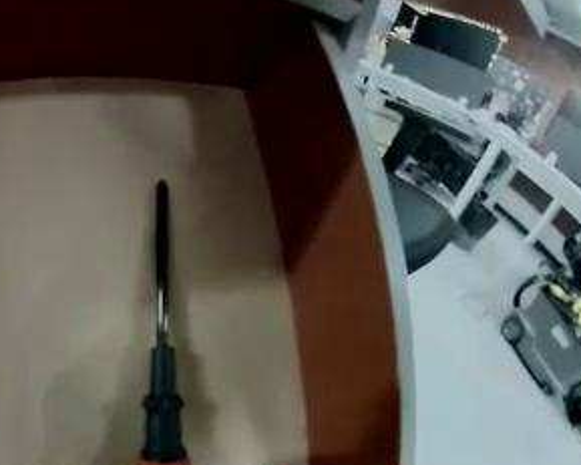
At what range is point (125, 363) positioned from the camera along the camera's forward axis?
0.311 ft

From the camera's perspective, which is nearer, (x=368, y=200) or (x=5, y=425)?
(x=5, y=425)

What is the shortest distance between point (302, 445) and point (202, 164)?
0.153 m

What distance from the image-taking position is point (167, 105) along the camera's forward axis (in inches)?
5.58

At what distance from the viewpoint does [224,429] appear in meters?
0.113

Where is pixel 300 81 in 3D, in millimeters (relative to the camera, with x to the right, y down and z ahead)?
(7, -70, 148)

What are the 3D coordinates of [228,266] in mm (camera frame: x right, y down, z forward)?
(-27, 15, 137)

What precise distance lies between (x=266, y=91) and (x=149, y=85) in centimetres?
5.9

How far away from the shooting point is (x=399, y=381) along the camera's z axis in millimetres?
113

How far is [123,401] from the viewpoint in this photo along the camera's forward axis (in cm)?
8.9

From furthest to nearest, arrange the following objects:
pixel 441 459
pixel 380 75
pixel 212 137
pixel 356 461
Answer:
pixel 380 75 > pixel 441 459 > pixel 212 137 > pixel 356 461

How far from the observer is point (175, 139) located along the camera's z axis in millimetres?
139

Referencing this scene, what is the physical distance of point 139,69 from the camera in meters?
0.131

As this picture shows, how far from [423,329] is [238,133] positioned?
1253 mm

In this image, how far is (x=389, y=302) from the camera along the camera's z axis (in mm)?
119

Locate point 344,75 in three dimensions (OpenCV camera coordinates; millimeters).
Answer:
(25, -66, 135)

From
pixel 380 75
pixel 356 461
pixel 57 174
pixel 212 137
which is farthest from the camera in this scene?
pixel 380 75

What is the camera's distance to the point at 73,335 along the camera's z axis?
85 mm

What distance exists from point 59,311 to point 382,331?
124 mm

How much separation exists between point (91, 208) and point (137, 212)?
19mm

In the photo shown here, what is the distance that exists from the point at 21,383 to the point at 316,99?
0.166 metres

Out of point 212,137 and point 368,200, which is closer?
point 368,200

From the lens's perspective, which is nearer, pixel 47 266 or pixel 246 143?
pixel 47 266
